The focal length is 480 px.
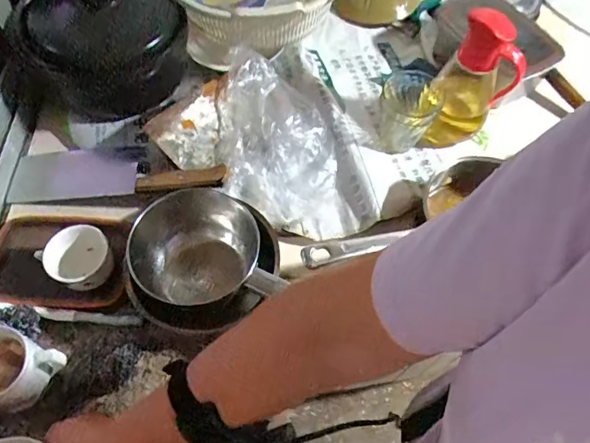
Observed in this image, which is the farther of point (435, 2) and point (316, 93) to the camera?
point (435, 2)

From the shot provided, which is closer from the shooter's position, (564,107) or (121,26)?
(121,26)

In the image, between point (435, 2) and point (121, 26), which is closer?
point (121, 26)

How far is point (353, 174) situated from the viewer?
0.64 meters

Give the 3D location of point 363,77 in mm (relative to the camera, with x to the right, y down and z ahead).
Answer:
(113, -238, 795)

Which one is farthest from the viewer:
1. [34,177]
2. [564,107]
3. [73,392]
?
[564,107]

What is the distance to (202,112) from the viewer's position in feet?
2.17

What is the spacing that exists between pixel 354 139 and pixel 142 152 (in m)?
0.30

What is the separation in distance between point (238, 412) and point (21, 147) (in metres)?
0.54

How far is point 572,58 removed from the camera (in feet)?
2.75

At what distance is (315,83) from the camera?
0.71 metres

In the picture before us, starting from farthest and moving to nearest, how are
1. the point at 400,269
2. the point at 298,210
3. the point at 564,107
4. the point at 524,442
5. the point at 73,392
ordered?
the point at 564,107 → the point at 298,210 → the point at 73,392 → the point at 400,269 → the point at 524,442

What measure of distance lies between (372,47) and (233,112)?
1.001 ft

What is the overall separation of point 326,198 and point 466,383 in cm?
39.7

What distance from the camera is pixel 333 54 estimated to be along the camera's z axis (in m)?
0.81

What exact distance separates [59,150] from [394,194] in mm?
480

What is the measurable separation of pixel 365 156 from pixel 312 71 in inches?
7.35

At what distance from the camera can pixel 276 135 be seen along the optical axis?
0.65 metres

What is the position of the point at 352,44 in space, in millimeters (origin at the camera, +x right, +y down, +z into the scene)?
(99, -304, 823)

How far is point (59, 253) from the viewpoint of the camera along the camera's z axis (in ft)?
1.82

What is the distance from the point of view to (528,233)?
201mm

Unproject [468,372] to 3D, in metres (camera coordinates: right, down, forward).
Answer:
(0.094, 0.082, 0.260)

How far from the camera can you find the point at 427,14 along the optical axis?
34.12 inches
